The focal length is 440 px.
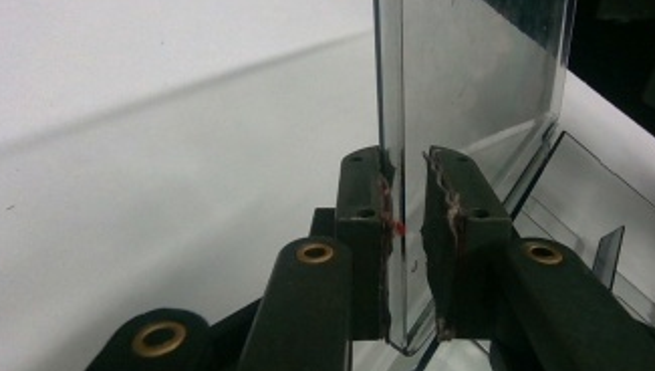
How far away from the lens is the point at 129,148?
0.17m

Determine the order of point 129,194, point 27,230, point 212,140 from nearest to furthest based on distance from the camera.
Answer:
point 27,230 → point 129,194 → point 212,140

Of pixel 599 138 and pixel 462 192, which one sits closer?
pixel 462 192

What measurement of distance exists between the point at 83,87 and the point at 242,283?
0.339 feet

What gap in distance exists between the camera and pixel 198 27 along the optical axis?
23.3 cm

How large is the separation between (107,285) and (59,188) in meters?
0.04

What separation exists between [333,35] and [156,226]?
0.593ft

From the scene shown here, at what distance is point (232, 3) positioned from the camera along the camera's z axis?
0.26m

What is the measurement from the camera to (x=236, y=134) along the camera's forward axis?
0.20m

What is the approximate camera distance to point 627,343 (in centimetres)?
5.1

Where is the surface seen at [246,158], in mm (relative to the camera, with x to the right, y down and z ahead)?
(-34, -12, 190)

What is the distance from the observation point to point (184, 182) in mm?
171

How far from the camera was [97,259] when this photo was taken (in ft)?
0.47

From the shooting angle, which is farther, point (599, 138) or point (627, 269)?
point (599, 138)

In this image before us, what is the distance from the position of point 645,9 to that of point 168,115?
0.26m

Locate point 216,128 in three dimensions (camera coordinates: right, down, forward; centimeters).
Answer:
(-4.8, -2.5, 19.4)

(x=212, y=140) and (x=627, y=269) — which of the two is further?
(x=627, y=269)

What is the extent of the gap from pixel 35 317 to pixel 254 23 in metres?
0.19

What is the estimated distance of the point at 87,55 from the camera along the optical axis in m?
0.19

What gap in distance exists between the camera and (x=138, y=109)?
0.18 metres

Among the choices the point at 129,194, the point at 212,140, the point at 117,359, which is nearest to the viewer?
the point at 117,359

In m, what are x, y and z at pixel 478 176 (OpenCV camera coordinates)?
(0.032, -0.002, 0.089)
